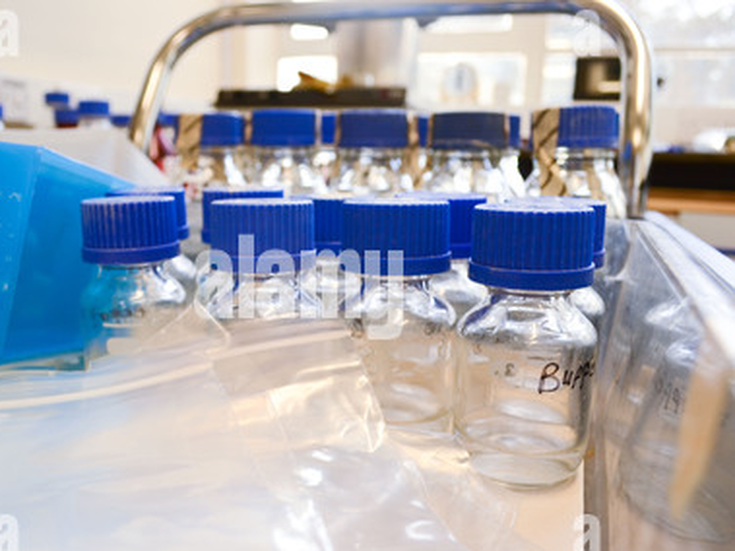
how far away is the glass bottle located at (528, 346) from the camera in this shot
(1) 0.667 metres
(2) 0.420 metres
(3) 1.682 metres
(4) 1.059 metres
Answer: (2)
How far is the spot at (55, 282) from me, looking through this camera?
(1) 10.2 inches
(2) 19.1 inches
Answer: (2)
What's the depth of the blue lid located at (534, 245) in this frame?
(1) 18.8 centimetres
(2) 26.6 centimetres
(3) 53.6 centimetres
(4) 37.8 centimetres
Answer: (4)
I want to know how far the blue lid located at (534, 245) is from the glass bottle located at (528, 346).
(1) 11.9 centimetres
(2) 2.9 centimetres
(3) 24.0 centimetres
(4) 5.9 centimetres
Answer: (4)
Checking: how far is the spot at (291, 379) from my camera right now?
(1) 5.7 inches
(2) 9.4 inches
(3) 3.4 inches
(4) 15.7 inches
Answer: (4)
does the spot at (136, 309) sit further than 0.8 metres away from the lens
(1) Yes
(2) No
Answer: (2)
